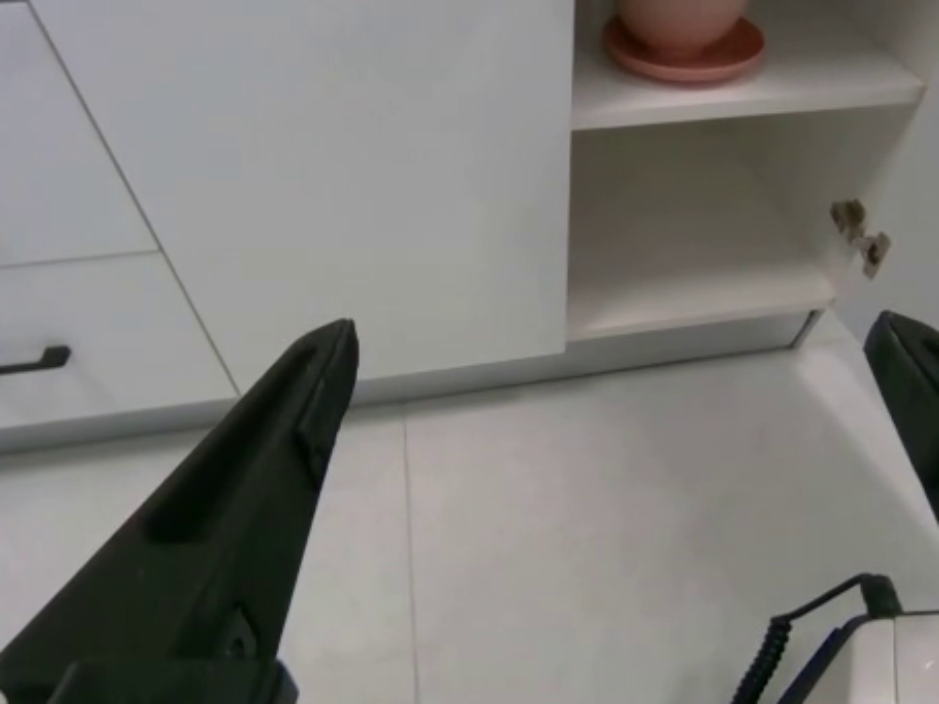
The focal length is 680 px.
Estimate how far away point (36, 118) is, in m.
0.537
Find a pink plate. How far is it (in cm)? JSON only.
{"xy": [733, 52], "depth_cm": 69.6}
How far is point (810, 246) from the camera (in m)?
0.934
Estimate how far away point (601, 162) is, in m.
1.068
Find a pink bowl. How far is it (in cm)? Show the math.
Pixel: (675, 34)
Endpoints: (628, 29), (729, 29)
Apparent size = 729 - 628 = 101 px
Real size ≈ 10.2 cm
Depth = focal length × real size / apparent size = 680 × 10.2 / 101 = 68.7 cm
